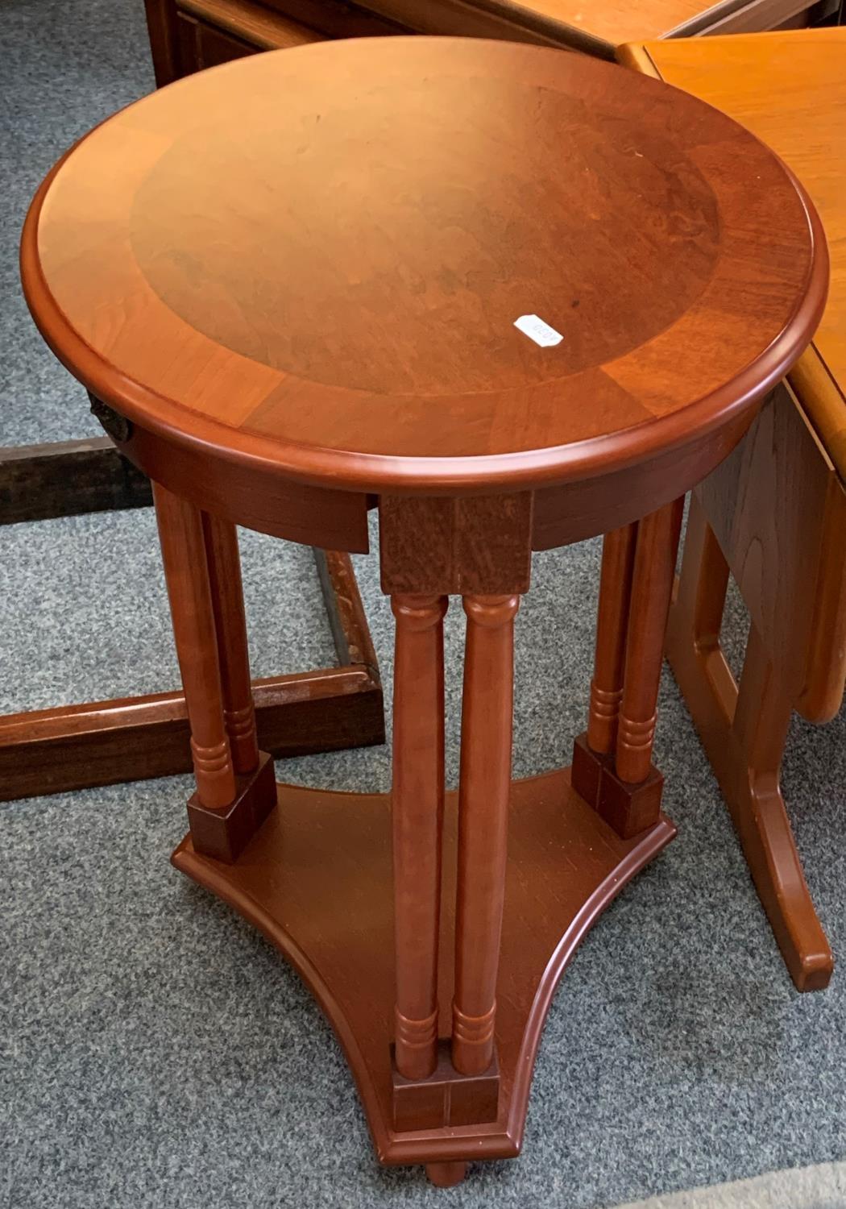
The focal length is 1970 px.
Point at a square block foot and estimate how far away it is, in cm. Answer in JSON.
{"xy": [234, 816], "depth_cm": 149.6}
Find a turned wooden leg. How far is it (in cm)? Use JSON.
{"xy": [481, 824], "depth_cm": 119.0}
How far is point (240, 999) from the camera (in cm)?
148.1
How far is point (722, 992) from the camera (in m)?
1.49
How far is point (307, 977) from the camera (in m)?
1.44
